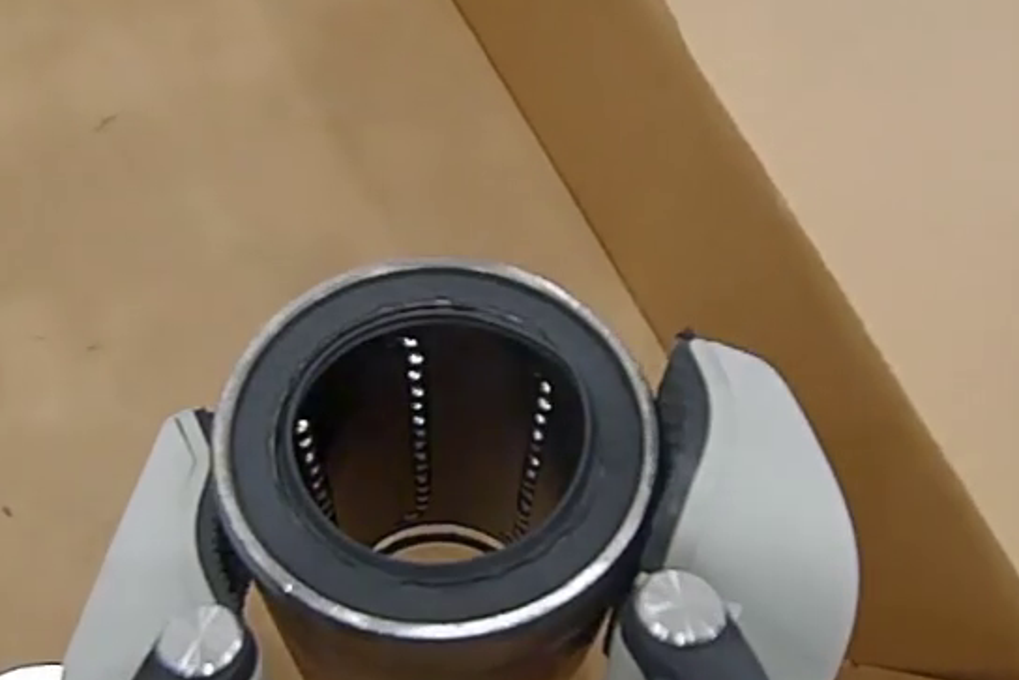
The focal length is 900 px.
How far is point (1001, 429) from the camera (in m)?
0.146
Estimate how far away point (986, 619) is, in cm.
15.0
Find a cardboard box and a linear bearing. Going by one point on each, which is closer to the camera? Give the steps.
Cardboard box: pixel (57, 117), depth ≈ 22.1 cm
Linear bearing: pixel (431, 624), depth ≈ 9.5 cm
Depths: 9.5 < 22.1
Closer to the camera: linear bearing
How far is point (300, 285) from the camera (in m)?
0.214
